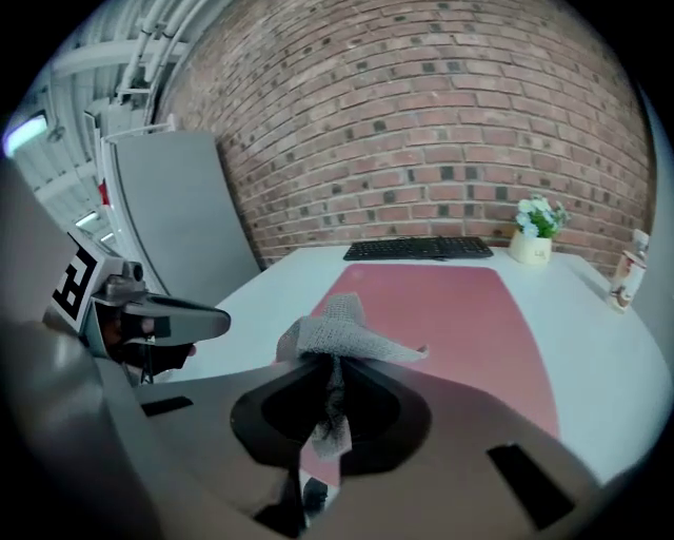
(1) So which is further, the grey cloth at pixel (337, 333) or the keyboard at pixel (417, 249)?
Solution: The keyboard, by depth.
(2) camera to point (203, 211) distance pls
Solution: The depth is 57.7 centimeters.
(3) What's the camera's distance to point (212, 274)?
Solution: I'd say 63.9 centimeters.
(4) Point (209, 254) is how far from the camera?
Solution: That's 62.1 centimeters.
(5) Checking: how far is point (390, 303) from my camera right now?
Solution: Close to 29.8 centimeters.
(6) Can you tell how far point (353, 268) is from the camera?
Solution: Depth: 45.3 centimeters.
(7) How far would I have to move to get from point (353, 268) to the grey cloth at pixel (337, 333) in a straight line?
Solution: Around 36.0 centimeters.
